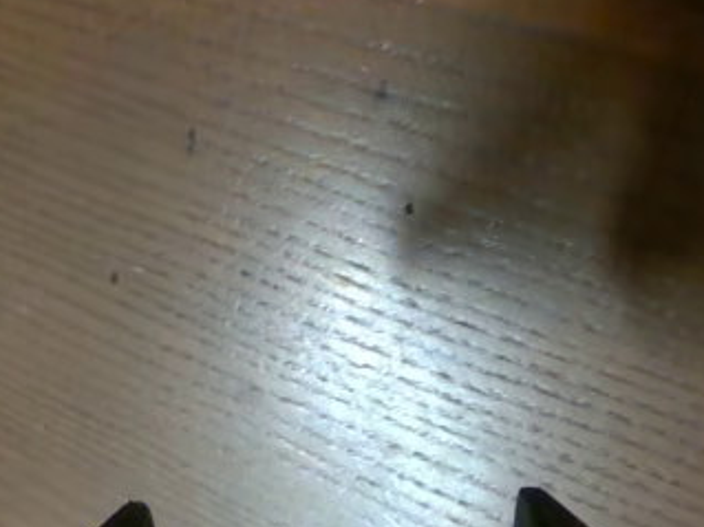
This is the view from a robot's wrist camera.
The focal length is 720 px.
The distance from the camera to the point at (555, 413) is 0.131 m.
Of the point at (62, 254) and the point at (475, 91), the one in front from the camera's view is the point at (475, 91).
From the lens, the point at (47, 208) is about 0.153 m away.
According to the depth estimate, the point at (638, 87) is 0.111 m from the camera.
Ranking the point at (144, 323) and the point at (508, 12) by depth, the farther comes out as the point at (144, 323).
